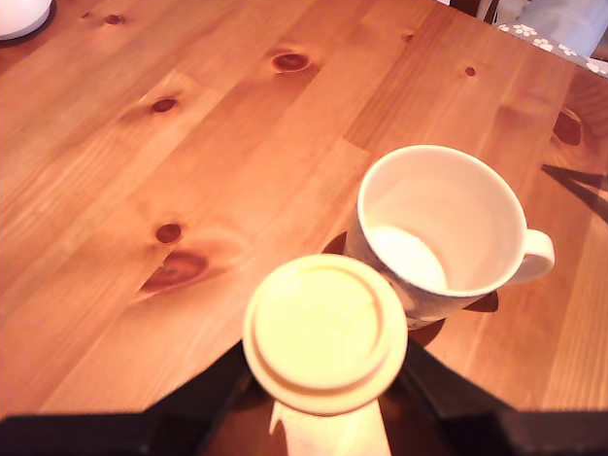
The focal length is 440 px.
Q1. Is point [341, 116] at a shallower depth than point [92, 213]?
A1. Nope

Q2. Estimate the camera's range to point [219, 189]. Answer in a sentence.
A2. Point [219, 189] appears at a camera distance of 29.2 centimetres.

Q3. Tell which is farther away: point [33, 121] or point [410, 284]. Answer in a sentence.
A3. Looking at point [33, 121] and point [410, 284], the one further back is point [33, 121].

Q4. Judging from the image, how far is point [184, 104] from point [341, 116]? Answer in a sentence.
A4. The segment joining point [184, 104] and point [341, 116] has a length of 11.6 centimetres.

